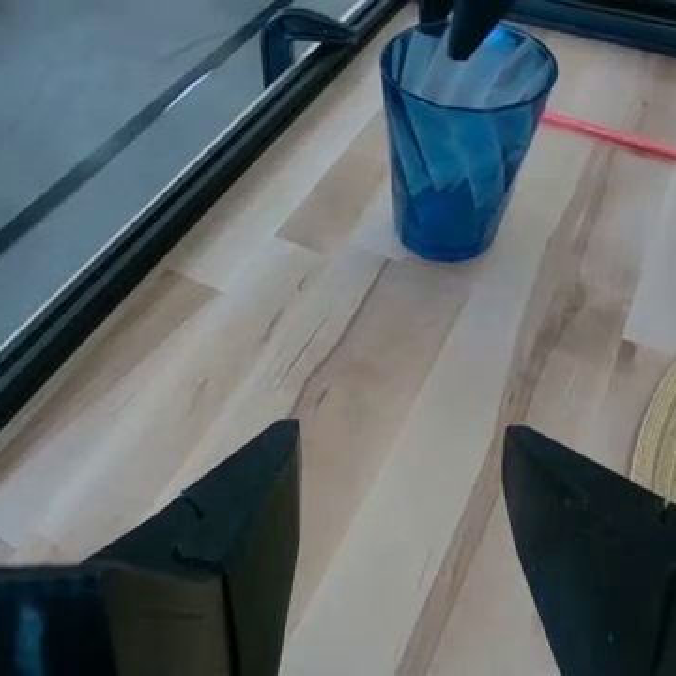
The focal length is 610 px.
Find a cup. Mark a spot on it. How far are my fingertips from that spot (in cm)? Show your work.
Where the fingertips would meet: at (411, 450), depth ≈ 11.0 cm
Cup: at (464, 138), depth ≈ 30.8 cm
Forward = object depth - fingertip depth = 30.8 - 11.0 = 19.8 cm
Right of the fingertips ≈ 4.6 cm
Down from the fingertips ≈ -12.4 cm
Total distance = √(forward² + right² + down²) = √(19.8² + 4.6² + (-12.4)²) = 23.8 cm
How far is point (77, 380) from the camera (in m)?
0.333
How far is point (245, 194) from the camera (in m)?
0.421
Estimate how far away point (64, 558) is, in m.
0.276
